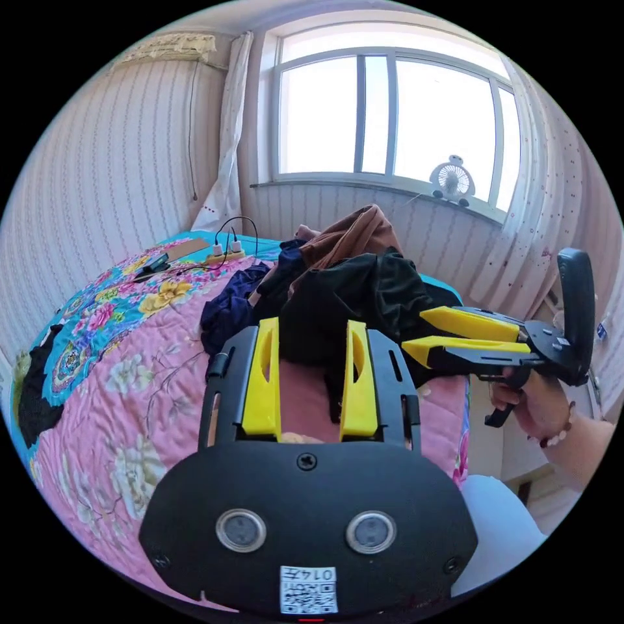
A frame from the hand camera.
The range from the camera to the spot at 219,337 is 37.6 cm.
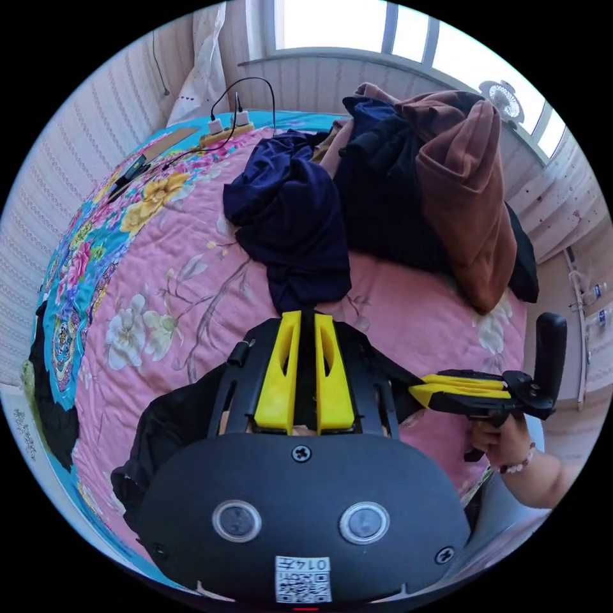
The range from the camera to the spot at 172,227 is 26.7 cm.
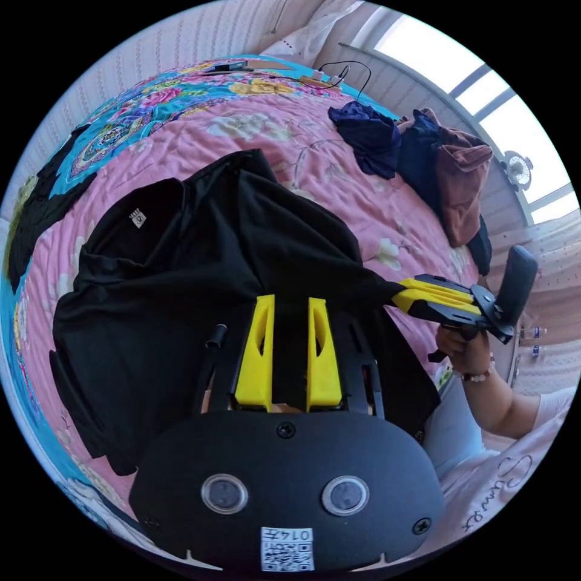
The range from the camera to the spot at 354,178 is 27.1 cm.
